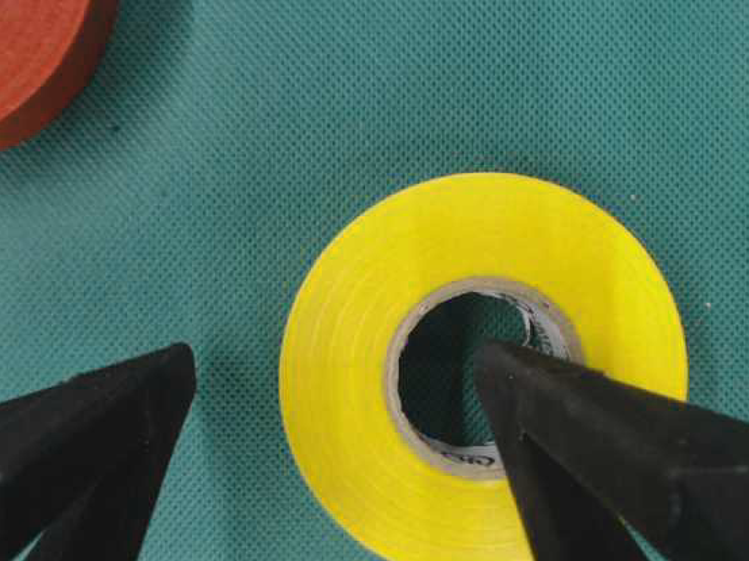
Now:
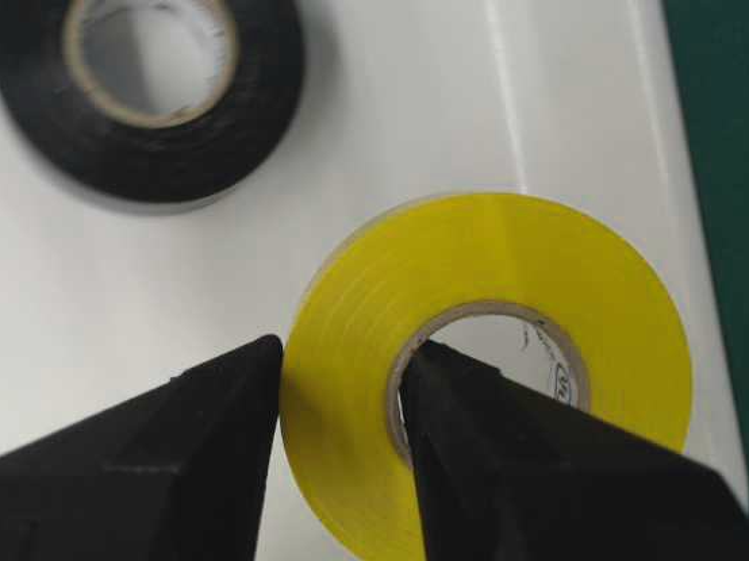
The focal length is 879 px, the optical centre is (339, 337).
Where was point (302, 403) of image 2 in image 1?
moved
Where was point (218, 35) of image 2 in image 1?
out of view
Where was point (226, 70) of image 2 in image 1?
out of view
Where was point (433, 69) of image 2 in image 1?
out of view
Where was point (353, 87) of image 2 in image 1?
out of view
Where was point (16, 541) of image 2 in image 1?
on the gripper
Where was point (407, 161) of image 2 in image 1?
out of view
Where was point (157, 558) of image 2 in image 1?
on the gripper
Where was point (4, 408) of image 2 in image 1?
out of view
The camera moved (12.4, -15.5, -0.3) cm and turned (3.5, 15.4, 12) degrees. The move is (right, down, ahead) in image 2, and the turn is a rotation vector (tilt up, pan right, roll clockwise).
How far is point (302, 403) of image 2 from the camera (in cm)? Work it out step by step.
In image 1: it moved, so can't triangulate
Depth by eye ≈ 14.3 cm
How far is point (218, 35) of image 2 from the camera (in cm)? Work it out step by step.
In image 1: out of view, so can't triangulate
Depth by eye ≈ 20.7 cm
